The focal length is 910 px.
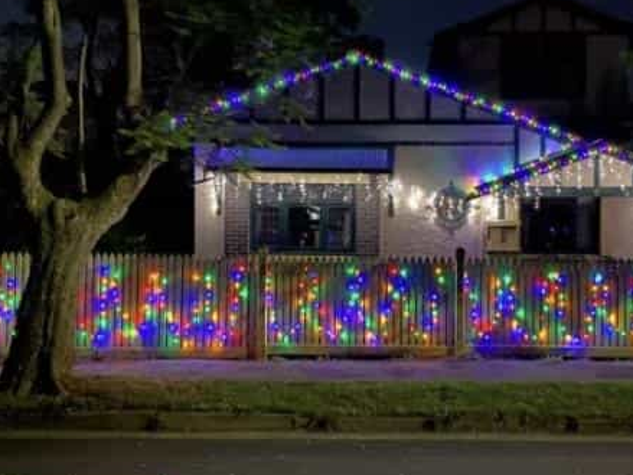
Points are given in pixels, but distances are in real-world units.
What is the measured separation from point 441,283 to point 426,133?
260 inches

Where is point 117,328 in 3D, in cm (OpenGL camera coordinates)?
(-275, -126, -1289)

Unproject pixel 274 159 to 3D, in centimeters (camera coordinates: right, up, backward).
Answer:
(-84, 158, -1858)

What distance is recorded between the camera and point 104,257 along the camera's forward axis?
13005 millimetres

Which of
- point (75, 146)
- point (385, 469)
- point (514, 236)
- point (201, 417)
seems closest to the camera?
point (385, 469)

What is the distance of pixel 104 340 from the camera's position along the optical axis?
12.9m

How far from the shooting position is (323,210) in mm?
19131

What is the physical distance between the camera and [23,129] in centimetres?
1091

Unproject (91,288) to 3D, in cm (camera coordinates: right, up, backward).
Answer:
(-311, -70, -1293)

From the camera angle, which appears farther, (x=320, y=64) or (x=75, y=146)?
(x=320, y=64)

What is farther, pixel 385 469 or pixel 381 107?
pixel 381 107

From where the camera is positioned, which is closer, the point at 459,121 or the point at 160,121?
the point at 160,121

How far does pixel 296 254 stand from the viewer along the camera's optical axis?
18.8 metres

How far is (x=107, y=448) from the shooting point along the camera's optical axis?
8.28 metres

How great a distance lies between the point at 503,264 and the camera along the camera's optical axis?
1295 centimetres

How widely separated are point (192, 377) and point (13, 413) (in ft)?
8.07

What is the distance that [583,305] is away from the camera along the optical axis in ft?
41.6

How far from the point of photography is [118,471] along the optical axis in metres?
7.38

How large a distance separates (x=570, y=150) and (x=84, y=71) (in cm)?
947

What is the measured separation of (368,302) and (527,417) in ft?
14.2

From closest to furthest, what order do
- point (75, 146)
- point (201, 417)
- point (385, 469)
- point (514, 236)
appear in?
1. point (385, 469)
2. point (201, 417)
3. point (75, 146)
4. point (514, 236)

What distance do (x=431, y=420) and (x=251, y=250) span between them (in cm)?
1042

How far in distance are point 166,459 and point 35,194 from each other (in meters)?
3.91
